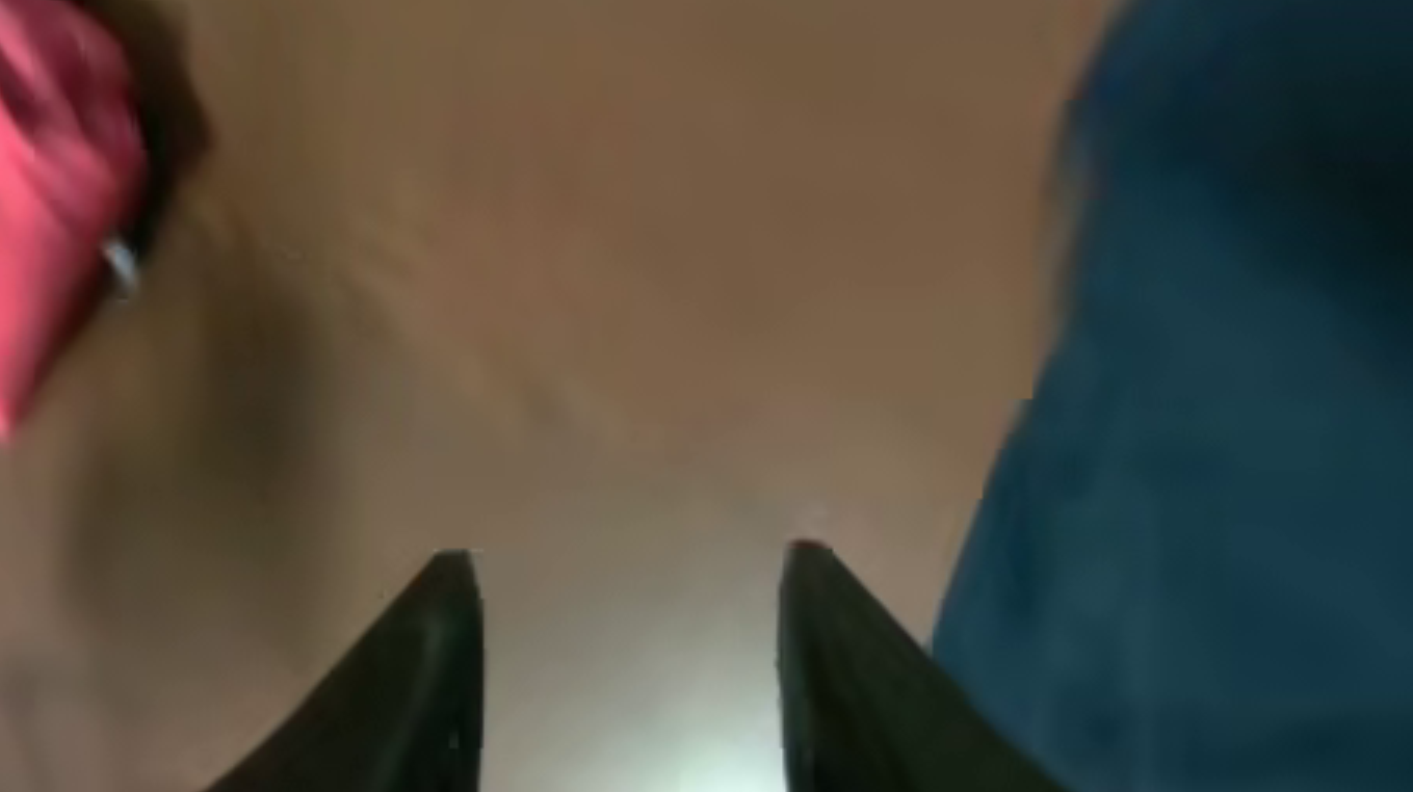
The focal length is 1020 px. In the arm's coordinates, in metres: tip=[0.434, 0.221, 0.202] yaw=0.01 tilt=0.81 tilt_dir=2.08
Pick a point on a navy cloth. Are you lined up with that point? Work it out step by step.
Navy cloth: at (1289, 609)
Going straight down, the gripper lands at: (973, 568)
Gap right in the image ~ 0.073 m
Gap up in the image ~ -0.008 m
Image right, in the arm's axes = (cos(yaw), sin(yaw)) = (cos(0.01), sin(0.01)) = (1.000, 0.010)
Image up, in the arm's axes = (-sin(yaw), cos(yaw)) = (-0.010, 1.000)
Move = gap right * image right + gap up * image up = 0.073 * (1.000, 0.010) + (-0.008) * (-0.010, 1.000) = (0.073, -0.007) m
Target = tip + move = (0.434, 0.221) + (0.073, -0.007) = (0.507, 0.214) m
Distance to move = sqrt(0.073**2 + (-0.007)**2) = 0.073 m
Lined up (within 0.02 m)? 0.073 >= 0.02, so no
